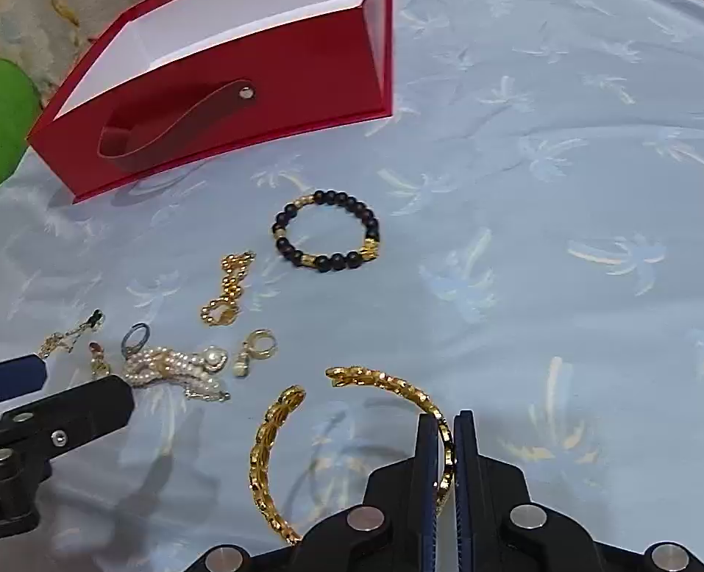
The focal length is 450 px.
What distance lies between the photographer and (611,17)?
14.01 inches

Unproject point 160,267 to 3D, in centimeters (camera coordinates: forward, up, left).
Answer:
(28.1, 1.3, 12.7)

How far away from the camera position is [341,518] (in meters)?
0.079

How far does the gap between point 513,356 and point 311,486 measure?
97 mm

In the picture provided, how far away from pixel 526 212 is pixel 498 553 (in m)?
0.195

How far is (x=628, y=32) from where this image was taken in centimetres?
34.3

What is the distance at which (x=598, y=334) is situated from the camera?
172 millimetres

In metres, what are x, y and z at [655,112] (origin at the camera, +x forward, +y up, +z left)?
(0.264, 0.134, -0.215)

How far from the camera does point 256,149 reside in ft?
1.113

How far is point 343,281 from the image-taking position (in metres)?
0.229

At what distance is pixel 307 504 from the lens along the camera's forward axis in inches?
6.36

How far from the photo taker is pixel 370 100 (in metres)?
0.318

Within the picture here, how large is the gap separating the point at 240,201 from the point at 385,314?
0.147m

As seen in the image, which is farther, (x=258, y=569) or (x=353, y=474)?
(x=353, y=474)

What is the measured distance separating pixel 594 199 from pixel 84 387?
0.837 ft

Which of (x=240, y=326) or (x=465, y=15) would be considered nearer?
(x=240, y=326)

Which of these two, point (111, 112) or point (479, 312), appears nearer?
point (479, 312)
